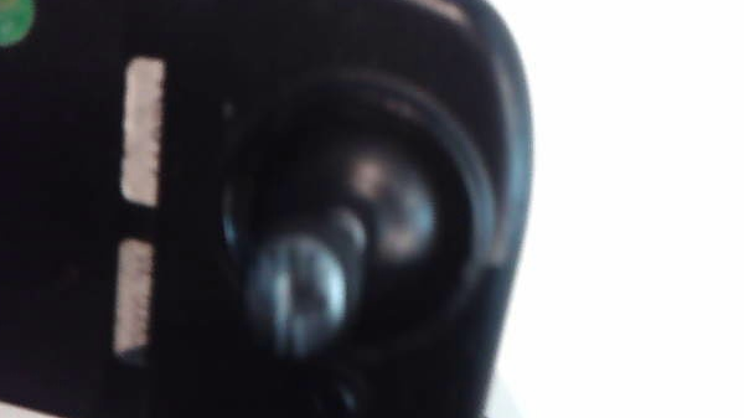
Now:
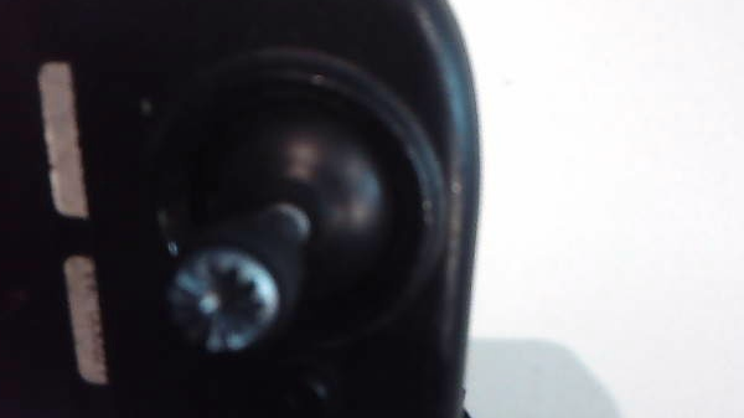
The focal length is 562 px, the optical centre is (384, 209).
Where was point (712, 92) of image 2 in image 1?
out of view
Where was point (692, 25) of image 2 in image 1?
out of view
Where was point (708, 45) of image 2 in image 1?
out of view
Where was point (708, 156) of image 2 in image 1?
out of view
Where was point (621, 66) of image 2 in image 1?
out of view
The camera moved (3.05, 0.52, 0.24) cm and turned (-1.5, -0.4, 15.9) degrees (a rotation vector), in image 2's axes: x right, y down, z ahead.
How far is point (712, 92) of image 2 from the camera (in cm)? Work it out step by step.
In image 1: out of view, so can't triangulate
Estimated depth ≈ 8.9 cm
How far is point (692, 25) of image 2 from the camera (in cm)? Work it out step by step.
In image 1: out of view, so can't triangulate
Estimated depth ≈ 8.7 cm
